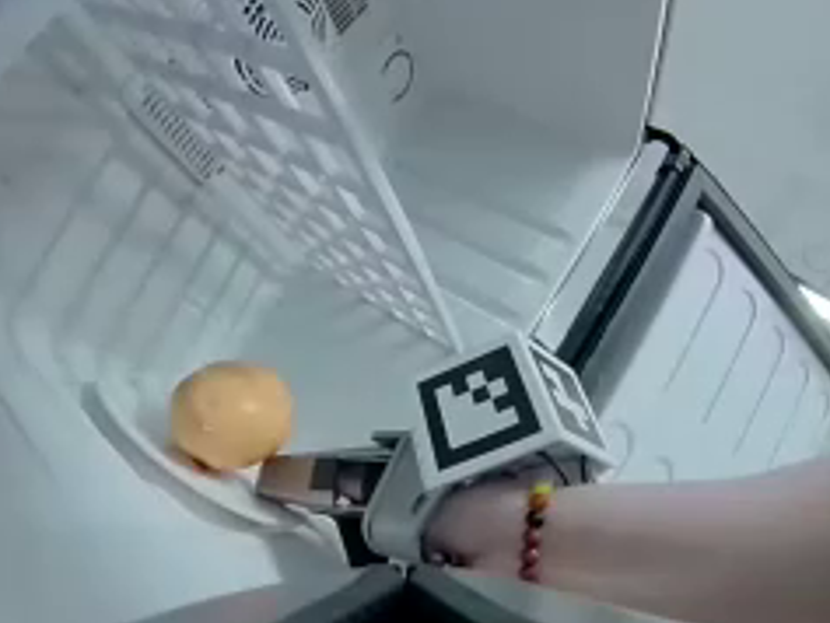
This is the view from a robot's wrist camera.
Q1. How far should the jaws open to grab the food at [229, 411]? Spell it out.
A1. three inches

